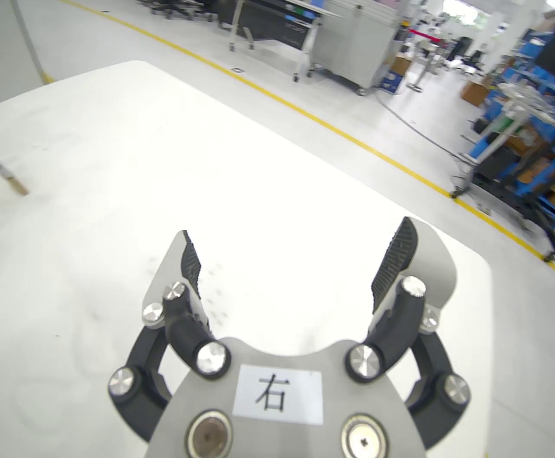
Say whether pixel 481,106 sits closer to the lens than pixel 158,56 does. Return JSON.
Answer: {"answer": false}
distance from camera to pixel 442,203? I need it in feet. Return JSON.
Answer: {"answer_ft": 5.8}
Give the depth of pixel 303,300 relative to the camera. I need it in feet. Return JSON.
Answer: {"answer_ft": 0.9}
Find the depth of pixel 497,259. I need it in feet. Return JSON.
Answer: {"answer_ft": 4.9}
Would pixel 325,83 be more than 12 feet from the camera in this shot? Return JSON.
Answer: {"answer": false}
How far does the camera sit from pixel 455,172? I need it in feet. Return JSON.
Answer: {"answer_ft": 7.0}
Please compute the straight-line distance between pixel 481,106 and pixel 497,259. I need it in feet. Return JSON.
Answer: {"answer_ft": 15.2}
